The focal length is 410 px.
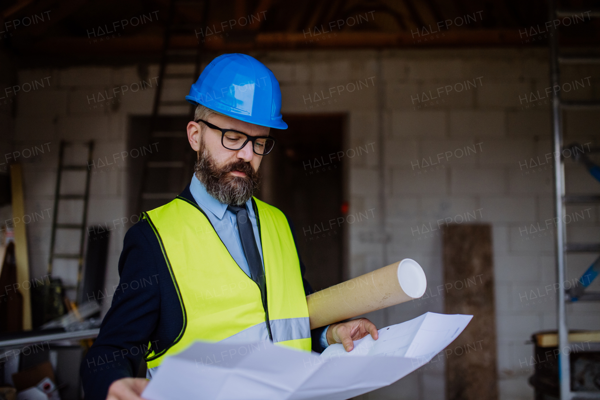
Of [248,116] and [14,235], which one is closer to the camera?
[248,116]

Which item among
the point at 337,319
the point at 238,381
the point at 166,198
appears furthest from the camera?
the point at 166,198

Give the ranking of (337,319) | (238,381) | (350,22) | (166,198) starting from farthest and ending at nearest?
(350,22) → (166,198) → (337,319) → (238,381)

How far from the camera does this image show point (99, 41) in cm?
367

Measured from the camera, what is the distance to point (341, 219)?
5.33 metres

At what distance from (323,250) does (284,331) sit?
5444mm

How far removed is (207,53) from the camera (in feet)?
12.3

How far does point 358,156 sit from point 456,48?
131 cm

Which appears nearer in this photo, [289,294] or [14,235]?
[289,294]

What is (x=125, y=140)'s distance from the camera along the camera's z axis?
12.5ft

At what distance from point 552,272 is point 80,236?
4206mm

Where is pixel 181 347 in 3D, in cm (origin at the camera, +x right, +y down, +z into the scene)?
(-28, 35, 97)

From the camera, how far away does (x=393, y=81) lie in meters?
3.74

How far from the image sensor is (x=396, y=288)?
906 mm

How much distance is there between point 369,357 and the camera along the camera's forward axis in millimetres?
696

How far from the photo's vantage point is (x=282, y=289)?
1.13 metres

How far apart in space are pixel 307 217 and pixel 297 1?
11.7 feet

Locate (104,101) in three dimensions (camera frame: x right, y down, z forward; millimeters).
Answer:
(-1806, -904, 3818)

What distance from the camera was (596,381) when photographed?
6.97 ft

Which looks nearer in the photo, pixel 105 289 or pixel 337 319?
pixel 337 319

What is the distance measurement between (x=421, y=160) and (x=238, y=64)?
2823 mm

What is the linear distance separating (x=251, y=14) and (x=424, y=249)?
2541 mm

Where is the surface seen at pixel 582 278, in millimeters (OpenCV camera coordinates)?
(1409, 392, 2061)
